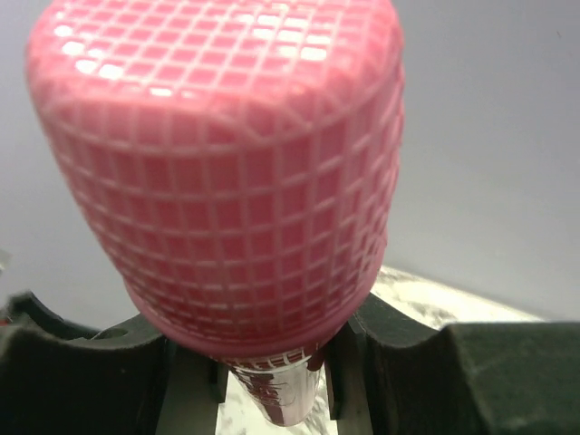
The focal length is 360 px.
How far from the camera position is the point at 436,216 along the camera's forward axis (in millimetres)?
732

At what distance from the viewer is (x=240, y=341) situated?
2.72 inches

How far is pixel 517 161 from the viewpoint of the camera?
582 millimetres

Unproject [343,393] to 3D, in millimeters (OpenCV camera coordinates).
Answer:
(13, 43, 88)

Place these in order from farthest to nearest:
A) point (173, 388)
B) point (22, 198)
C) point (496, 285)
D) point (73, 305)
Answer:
point (496, 285), point (73, 305), point (22, 198), point (173, 388)

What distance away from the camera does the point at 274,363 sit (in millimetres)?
84

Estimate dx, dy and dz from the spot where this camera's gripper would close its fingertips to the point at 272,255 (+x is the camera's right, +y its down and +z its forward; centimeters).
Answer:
(0.3, -1.4, -9.5)

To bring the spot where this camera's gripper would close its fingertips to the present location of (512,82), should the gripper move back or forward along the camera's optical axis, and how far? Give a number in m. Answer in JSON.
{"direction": "forward", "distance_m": 0.387}

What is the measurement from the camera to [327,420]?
0.573 m

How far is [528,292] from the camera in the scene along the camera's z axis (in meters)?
0.670

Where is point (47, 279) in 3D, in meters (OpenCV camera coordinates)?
(-0.411, 0.101, 0.591)

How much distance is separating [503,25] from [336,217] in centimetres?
61.5

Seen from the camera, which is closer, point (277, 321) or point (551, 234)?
point (277, 321)

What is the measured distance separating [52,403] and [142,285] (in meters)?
0.024

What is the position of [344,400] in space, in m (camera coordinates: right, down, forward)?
(0.013, 0.044, 0.086)

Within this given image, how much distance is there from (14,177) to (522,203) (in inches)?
32.07

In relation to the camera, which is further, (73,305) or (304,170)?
(73,305)

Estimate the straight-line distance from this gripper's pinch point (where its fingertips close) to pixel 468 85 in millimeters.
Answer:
574

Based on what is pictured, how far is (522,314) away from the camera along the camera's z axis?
688mm

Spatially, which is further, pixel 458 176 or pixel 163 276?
pixel 458 176

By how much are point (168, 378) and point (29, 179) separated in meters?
0.612

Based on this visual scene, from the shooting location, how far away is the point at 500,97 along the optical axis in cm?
55.5

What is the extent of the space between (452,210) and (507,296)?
0.205 metres

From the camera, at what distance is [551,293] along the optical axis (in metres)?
0.641

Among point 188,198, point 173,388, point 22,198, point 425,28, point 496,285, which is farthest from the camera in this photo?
point 496,285

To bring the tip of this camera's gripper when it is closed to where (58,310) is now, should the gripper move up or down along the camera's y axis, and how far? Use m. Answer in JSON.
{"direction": "down", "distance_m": 0.139}

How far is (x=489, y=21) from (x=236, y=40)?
62.1cm
